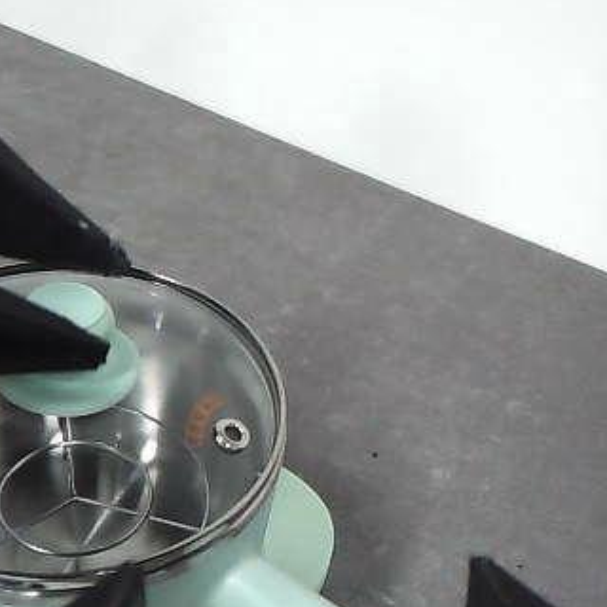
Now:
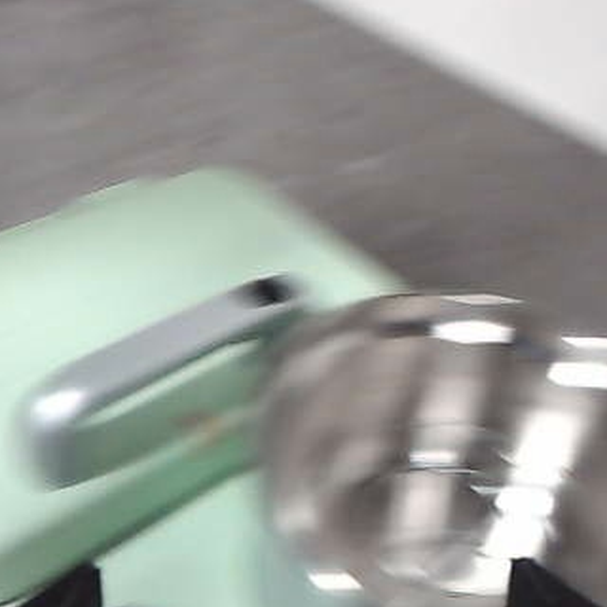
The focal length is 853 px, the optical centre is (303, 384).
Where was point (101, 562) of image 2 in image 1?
out of view
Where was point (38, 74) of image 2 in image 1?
out of view
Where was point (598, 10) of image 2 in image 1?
[198, 8]
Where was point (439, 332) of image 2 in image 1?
hidden
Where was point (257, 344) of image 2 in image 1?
out of view
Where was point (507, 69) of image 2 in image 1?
[133, 71]
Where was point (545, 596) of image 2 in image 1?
on the gripper
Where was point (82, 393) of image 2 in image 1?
out of view
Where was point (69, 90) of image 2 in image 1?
out of view
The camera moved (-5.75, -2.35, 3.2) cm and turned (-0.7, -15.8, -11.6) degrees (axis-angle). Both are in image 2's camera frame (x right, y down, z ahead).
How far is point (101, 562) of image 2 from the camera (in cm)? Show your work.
In image 1: out of view, so can't triangulate
Depth by eye ≈ 34.2 cm
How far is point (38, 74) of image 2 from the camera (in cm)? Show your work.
In image 1: out of view, so can't triangulate
Depth by eye ≈ 72.4 cm
